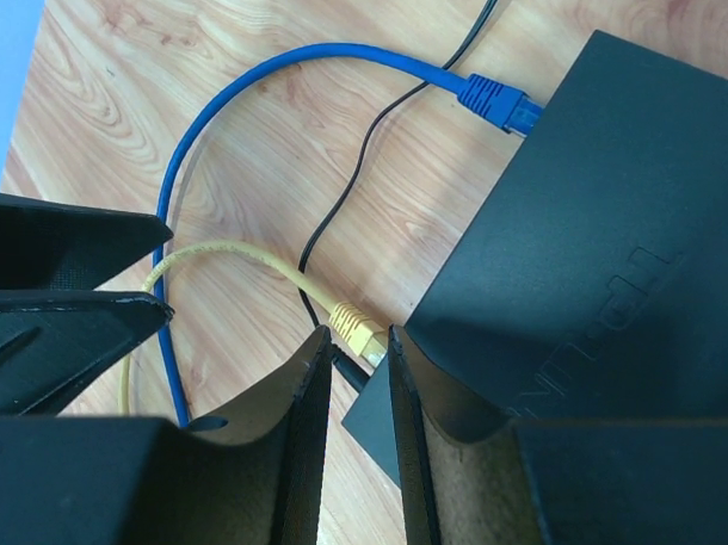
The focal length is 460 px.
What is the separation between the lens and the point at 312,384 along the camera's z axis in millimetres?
96

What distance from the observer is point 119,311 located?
0.151 metres

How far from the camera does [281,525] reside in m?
0.064

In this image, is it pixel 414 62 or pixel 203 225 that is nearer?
pixel 414 62

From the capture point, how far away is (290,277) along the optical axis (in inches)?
8.45

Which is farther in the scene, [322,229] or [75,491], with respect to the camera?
[322,229]

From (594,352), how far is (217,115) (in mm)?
223

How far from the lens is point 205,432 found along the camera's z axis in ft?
0.216

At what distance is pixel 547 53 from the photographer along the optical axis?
0.159m

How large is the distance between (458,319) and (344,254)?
0.240 feet

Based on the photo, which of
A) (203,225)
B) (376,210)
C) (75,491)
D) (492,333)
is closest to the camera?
(75,491)

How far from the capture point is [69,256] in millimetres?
193

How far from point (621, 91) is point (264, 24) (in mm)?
181

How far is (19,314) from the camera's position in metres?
0.129

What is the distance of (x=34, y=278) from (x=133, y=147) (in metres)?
0.143

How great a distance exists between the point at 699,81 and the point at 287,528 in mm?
137

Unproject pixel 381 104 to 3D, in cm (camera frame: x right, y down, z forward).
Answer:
(0.7, -7.2, 19.7)

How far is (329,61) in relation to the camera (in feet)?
0.695

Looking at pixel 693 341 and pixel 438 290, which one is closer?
pixel 693 341

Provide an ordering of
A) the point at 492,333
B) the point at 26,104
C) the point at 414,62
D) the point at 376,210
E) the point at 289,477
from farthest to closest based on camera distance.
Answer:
the point at 26,104 → the point at 376,210 → the point at 414,62 → the point at 492,333 → the point at 289,477

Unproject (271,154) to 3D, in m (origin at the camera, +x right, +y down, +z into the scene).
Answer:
(-0.047, -0.060, 0.234)

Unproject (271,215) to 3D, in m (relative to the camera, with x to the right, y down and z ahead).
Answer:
(-0.047, -0.029, 0.235)

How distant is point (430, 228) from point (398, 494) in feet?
0.376
